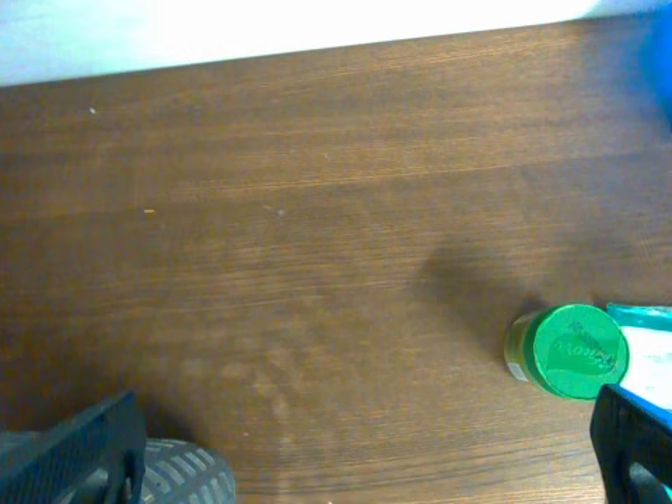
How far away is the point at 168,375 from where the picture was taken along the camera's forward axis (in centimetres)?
41.7

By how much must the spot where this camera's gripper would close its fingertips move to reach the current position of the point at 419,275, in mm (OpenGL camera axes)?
(70, 13, -314)

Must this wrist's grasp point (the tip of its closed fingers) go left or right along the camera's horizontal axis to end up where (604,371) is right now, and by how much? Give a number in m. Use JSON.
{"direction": "right", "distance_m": 0.176}

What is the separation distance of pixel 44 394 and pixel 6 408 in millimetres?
36

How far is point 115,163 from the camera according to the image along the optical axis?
0.472 m

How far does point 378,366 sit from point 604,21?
0.411 m

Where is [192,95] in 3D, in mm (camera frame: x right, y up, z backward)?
(-146, 160, -478)

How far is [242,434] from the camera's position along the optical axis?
15.68 inches

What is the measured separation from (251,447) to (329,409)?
7.4 centimetres

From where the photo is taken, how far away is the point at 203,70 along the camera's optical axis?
1.583 ft

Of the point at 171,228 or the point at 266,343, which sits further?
the point at 171,228

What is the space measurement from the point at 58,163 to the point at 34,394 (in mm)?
224

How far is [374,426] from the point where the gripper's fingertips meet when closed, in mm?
314

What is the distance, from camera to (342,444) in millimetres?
386

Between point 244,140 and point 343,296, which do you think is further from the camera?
point 244,140

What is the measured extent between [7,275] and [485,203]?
46.1 cm

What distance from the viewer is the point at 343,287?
0.415 meters

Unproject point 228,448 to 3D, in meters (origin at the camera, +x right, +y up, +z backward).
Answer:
(-0.091, -0.169, -0.397)

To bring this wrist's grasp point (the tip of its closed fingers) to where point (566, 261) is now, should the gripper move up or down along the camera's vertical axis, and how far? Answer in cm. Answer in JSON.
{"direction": "up", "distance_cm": 2.6}

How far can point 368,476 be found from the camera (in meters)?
0.378

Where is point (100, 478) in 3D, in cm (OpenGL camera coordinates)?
(-4.3, -4.2, -8.6)

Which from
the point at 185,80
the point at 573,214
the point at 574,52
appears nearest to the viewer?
the point at 573,214

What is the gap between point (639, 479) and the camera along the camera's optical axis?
0.252 feet

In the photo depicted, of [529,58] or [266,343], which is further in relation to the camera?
[529,58]

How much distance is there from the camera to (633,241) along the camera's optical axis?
0.391 metres

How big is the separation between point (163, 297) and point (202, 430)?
0.411 feet

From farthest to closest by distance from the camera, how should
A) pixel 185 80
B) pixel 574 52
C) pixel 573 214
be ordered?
pixel 185 80, pixel 574 52, pixel 573 214
